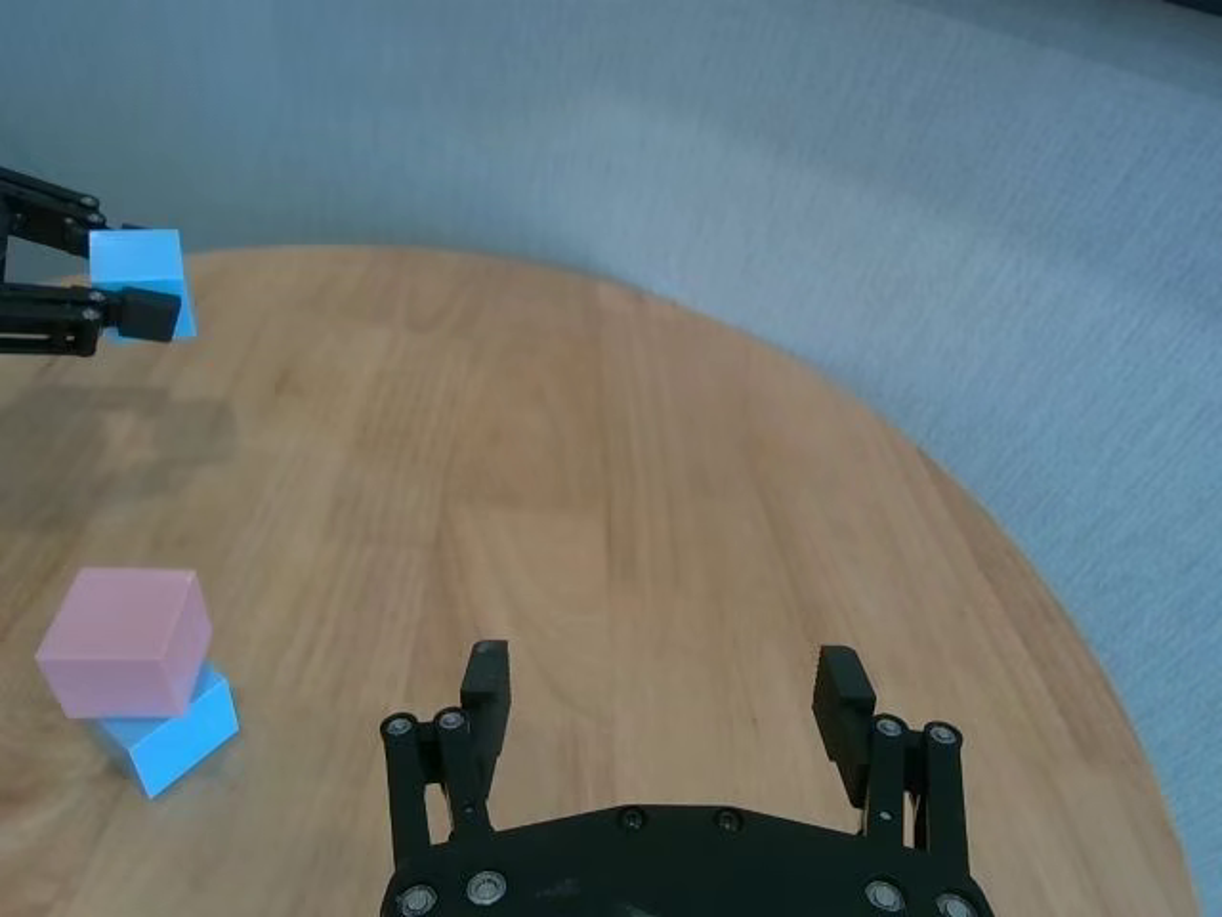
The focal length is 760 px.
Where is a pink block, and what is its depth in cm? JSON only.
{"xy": [126, 640], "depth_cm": 19.6}
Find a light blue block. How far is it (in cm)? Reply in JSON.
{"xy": [168, 734], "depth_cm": 21.5}
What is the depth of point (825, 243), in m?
0.47
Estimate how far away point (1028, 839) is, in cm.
27.3
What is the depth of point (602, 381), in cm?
44.1
